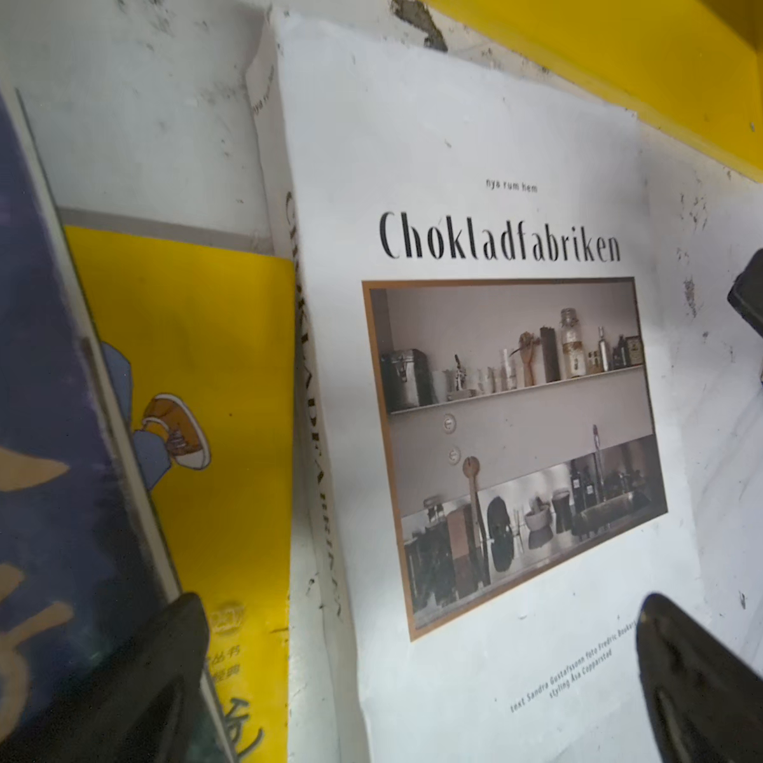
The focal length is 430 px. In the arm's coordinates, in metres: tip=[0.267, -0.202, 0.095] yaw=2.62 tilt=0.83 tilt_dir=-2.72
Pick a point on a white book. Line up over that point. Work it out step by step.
White book: at (456, 184)
Spot straight below the gripper: (353, 575)
Offset right in the picture: about 0.033 m
Offset up in the picture: about 0.126 m
Picture right, in the arm's axes = (cos(yaw), sin(yaw)) = (cos(2.62), sin(2.62)) = (-0.867, 0.498)
Picture up, in the arm's axes = (-sin(yaw), cos(yaw)) = (-0.498, -0.867)
Move = offset right * picture right + offset up * picture up = 0.033 * (-0.867, 0.498) + 0.126 * (-0.498, -0.867) = (-0.091, -0.093) m
Target = tip + move = (0.267, -0.202) + (-0.091, -0.093) = (0.176, -0.295) m
Length of the move = sqrt((-0.091)^2 + (-0.093)^2) = 0.130 m
Lined up before moving (within 0.02 m)? 0.130 >= 0.02, so no
